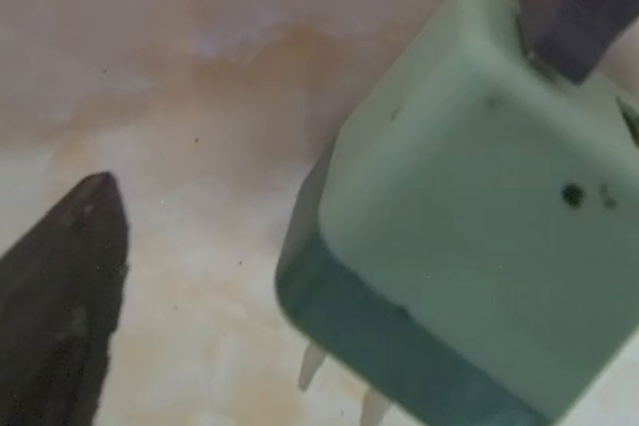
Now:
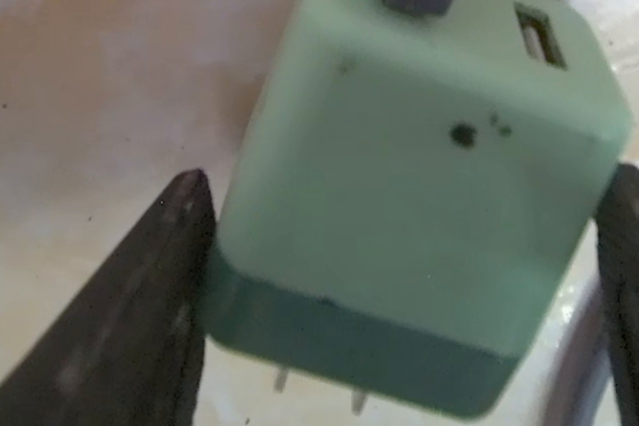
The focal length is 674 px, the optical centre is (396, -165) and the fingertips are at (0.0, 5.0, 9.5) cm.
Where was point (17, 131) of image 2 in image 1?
[199, 166]
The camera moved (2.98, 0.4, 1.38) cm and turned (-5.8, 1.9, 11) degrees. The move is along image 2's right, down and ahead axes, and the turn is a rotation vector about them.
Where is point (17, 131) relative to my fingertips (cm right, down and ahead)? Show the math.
Same point in image 1: (199, 166)
Lens distortion: small
Corrected for the turn = (199, 166) rotated by (5.8, -1.9, -11) degrees = (242, 120)
Parallax in x = 242 - 17 = 225 px
Pixels from centre = 242 - 396 = -154 px
Depth = (focal length * move right - pixels from centre * move ahead) / parallax = (674 * 2.98 - (-154) * 1.38) / 225 = (2008.52 - (-212.52)) / 225 = 2221.04 / 225 = 9.9 cm
Right of the camera ~ -5.6 cm
Down from the camera ~ 4.1 cm
Offset = (right, down, depth) - fingertips = (-5.6, 4.1, 9.9) - (0.0, 5.0, 9.5) = (-5.6, -0.9, 0.4) cm
If I closed now, would that point be between the fingertips? no
